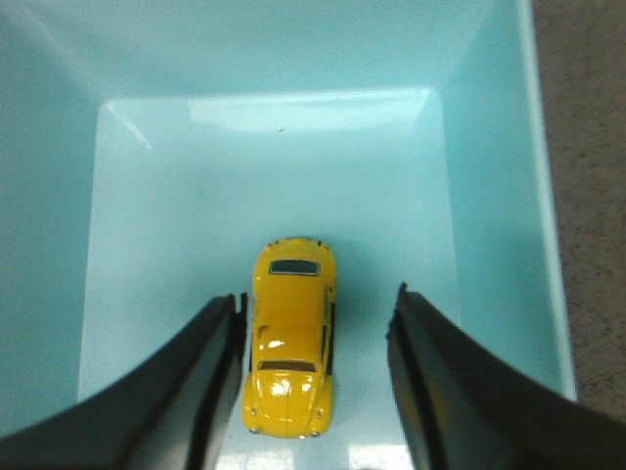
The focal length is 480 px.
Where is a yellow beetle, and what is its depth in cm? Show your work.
Pixel: (288, 392)
Opposite edges: (286, 437), (296, 237)
Span in the image = √((296 − 286)² + (437 − 237)²) = 200 px
Real span ≈ 10.3 cm
Distance from the camera = focal length × real span ÷ span in the image = 480 × 10.3 ÷ 200 = 24.7 cm
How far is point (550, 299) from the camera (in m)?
0.185
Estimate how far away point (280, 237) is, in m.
0.292
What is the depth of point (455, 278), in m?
0.285
